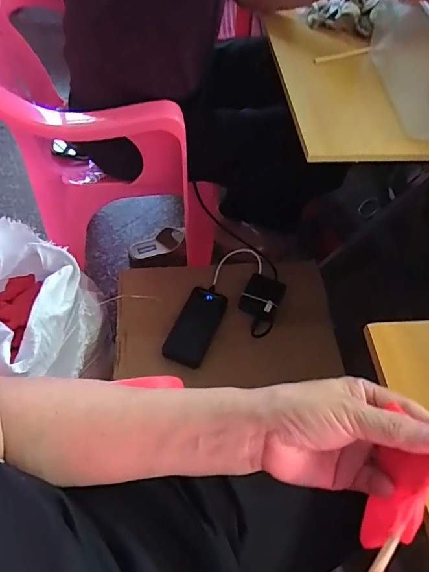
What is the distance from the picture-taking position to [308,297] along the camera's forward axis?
0.820 metres

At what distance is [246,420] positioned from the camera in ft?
0.953

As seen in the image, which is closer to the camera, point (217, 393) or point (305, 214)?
point (217, 393)

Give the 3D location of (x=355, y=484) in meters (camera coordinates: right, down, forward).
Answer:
(0.100, 0.140, 0.303)

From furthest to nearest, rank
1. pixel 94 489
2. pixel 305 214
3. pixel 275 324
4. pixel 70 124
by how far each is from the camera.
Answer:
pixel 305 214, pixel 275 324, pixel 70 124, pixel 94 489

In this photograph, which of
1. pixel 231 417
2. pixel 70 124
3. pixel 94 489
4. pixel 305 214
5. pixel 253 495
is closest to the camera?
pixel 231 417

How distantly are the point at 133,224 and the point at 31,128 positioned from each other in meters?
0.550

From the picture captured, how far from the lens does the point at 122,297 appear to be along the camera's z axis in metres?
0.850

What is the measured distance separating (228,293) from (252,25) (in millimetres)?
807

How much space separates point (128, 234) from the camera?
1.205 m

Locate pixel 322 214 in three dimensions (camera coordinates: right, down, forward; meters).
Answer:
(0.314, -0.208, 1.250)

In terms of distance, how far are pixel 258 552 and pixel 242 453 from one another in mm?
178

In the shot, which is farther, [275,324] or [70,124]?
[275,324]

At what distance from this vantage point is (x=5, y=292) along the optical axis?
0.925 m

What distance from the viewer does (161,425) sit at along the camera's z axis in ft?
1.003

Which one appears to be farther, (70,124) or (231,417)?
(70,124)

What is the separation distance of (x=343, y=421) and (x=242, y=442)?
68mm

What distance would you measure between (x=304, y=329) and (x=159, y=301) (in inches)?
11.12

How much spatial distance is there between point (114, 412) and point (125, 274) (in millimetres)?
610

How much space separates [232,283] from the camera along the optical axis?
0.864m

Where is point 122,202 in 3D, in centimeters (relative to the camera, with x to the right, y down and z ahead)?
(-25.8, -23.4, 120.6)

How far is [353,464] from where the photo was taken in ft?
0.998

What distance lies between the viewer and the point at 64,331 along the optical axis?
723 mm
